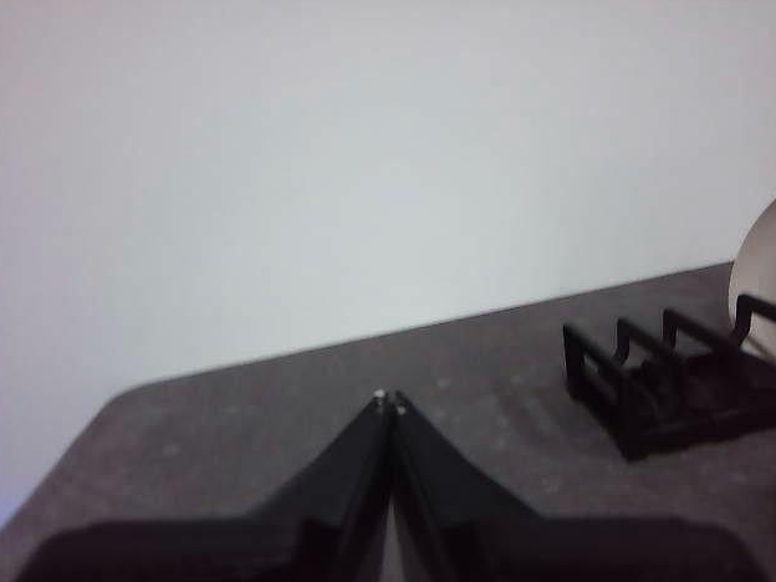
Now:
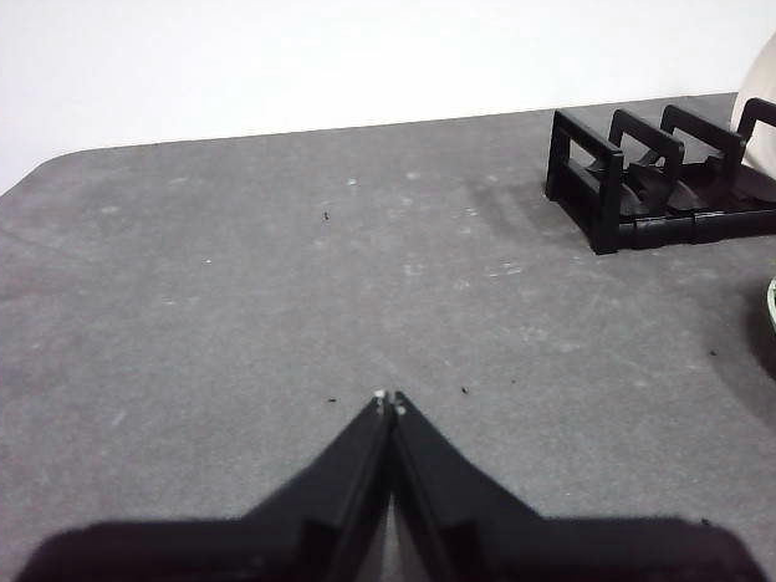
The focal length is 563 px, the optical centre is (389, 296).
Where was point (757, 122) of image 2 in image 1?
[753, 313]
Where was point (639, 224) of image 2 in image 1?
[662, 429]
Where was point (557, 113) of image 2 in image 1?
[565, 327]
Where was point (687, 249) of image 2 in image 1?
[713, 449]
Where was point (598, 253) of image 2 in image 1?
[629, 460]
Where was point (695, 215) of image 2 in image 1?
[712, 416]
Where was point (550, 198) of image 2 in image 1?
[574, 399]
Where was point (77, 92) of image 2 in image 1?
[141, 336]
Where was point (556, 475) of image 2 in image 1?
out of view
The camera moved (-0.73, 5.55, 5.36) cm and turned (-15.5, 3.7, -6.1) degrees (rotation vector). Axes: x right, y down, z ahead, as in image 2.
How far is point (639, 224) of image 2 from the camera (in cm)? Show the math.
Match in image 1: (662, 429)
Lens distortion: small
Without the rotation = (662, 429) rotated by (15.5, -3.7, 6.1) degrees = (604, 298)
Parallax in y = 298 − 224 = 74 px
Pixels from centre = 298 − 296 = 2 px
Depth = (focal length × move down − pixels from centre × move ahead) / parallax = (563 × 5.55 − 2 × 5.36) / 74 = (3124.65 − 10.72) / 74 = 3113.93 / 74 = 42.1 cm
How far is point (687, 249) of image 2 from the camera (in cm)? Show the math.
Match in image 1: (713, 449)
Lens distortion: small
Without the rotation = (713, 449) rotated by (15.5, -3.7, 6.1) degrees = (645, 320)
Parallax in y = 320 − 249 = 71 px
Pixels from centre = 320 − 296 = 24 px
Depth = (focal length × move down − pixels from centre × move ahead) / parallax = (563 × 5.55 − 24 × 5.36) / 71 = (3124.65 − 128.64) / 71 = 2996.01 / 71 = 42.2 cm
